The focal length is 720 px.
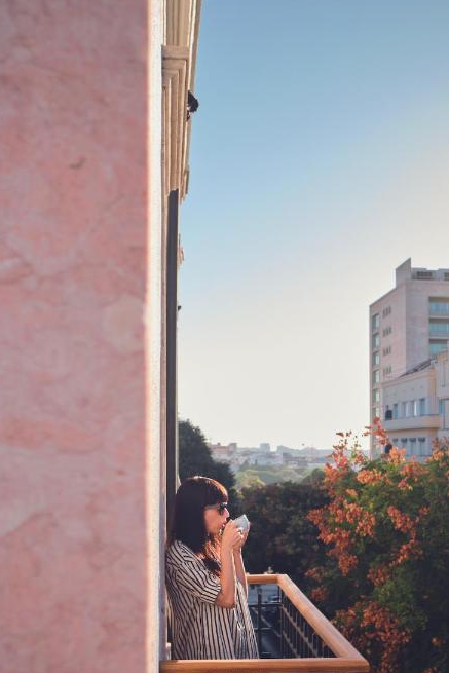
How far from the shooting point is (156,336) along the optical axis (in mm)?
1220

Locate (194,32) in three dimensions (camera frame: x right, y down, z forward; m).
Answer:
(-0.20, -2.02, 4.84)

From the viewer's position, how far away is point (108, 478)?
3.28ft

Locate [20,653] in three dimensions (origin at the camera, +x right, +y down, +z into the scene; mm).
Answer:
(-282, 438, 985)

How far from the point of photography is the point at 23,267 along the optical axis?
1026 mm

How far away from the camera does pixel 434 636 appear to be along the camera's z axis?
31.7 ft

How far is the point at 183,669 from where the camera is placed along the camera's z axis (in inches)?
91.5

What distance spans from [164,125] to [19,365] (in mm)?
2710

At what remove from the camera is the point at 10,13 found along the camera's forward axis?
1.06m

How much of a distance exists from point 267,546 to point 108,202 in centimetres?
2025

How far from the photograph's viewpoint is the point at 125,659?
993 millimetres

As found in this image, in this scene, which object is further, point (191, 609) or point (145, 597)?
point (191, 609)

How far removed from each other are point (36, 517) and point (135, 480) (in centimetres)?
14

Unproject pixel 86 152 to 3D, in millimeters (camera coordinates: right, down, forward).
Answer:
(-198, -264, 1046)

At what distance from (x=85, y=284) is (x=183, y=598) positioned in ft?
7.73

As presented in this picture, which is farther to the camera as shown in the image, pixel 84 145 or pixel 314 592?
pixel 314 592

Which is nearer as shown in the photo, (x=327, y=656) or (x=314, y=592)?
(x=327, y=656)

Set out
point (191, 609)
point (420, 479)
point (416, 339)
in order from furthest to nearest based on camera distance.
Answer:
point (416, 339), point (420, 479), point (191, 609)

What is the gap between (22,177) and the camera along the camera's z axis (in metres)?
1.03

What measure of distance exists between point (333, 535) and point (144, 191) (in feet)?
36.6

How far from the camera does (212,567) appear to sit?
3481mm

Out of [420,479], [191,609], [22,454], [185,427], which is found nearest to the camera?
[22,454]

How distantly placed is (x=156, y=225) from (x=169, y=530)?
8.06 ft
